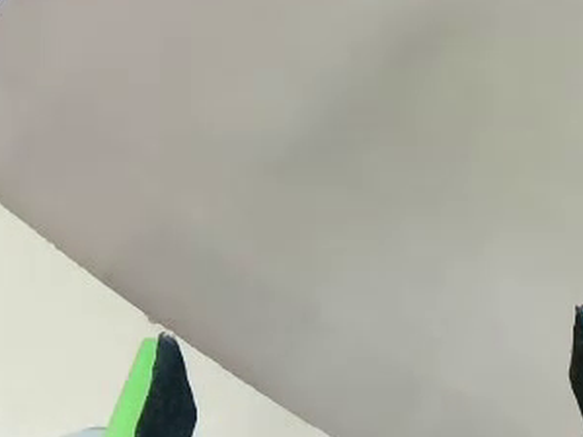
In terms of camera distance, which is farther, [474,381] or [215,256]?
[215,256]

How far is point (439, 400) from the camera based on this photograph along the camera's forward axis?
1.497 feet

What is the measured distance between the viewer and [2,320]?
1.272 feet

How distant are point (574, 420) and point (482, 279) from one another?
0.118 m

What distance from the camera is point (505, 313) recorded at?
46.4 centimetres

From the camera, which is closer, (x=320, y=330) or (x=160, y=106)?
(x=320, y=330)

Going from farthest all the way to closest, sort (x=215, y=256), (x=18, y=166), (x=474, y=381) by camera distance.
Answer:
(x=18, y=166), (x=215, y=256), (x=474, y=381)

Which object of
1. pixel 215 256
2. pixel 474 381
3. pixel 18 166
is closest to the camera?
pixel 474 381

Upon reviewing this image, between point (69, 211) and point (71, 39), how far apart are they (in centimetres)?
14.5

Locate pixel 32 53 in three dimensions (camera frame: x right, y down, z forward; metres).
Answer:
(-0.218, -0.132, 0.550)

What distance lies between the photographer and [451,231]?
1.579ft

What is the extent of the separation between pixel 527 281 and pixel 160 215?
0.264 meters

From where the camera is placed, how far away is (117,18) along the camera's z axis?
21.61 inches

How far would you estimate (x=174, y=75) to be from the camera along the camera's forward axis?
53.1 centimetres

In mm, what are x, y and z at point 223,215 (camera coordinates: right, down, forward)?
(-49, -2, 502)

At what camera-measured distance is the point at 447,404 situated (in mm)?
455

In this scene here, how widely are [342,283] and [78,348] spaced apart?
0.186 meters

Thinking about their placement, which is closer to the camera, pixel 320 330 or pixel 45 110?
pixel 320 330

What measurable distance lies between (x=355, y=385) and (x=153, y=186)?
0.667ft

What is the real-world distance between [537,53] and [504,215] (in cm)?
13.1

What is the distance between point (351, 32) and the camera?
52.3 cm

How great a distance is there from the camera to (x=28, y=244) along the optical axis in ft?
1.301

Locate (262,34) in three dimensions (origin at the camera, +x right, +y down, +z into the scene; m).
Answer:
(-0.024, -0.141, 0.531)
